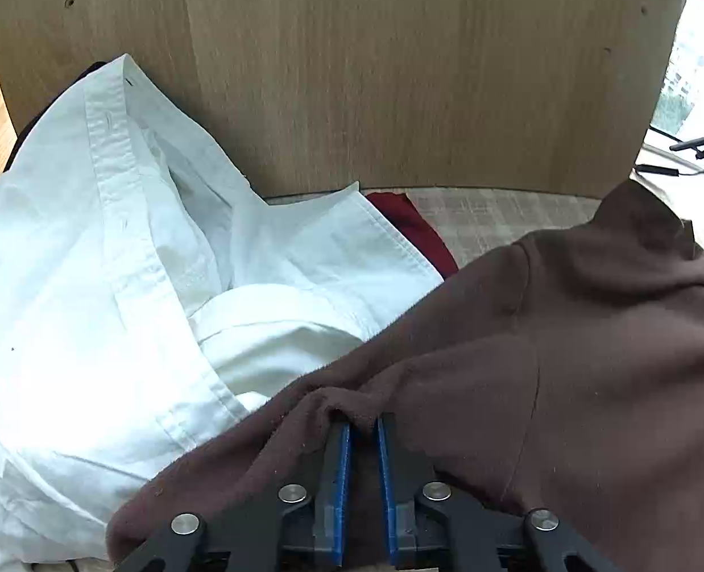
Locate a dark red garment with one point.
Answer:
[419, 226]

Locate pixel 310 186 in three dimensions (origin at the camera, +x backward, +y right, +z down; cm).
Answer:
(-22.6, -2.7, -6.6)

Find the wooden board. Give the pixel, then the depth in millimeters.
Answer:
[368, 61], 173 millimeters

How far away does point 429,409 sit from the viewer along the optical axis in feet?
0.384

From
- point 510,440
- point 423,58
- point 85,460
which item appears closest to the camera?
point 85,460

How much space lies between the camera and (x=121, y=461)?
0.081 metres

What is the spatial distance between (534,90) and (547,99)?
14mm

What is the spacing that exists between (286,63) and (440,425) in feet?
0.650

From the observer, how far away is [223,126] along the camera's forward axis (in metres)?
0.188

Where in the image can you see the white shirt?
(83, 288)

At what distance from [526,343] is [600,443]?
0.064 metres

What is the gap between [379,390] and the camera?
114 mm

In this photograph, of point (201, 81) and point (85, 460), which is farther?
point (201, 81)

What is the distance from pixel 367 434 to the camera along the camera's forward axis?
0.357 ft

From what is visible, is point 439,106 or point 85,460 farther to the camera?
point 439,106

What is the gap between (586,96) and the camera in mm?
185

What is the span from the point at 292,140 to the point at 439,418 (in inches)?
6.92

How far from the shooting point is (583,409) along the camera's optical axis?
0.134 metres

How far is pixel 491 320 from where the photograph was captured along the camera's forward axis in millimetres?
155

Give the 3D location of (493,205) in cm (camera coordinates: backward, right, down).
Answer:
(-23.3, 10.0, -6.0)
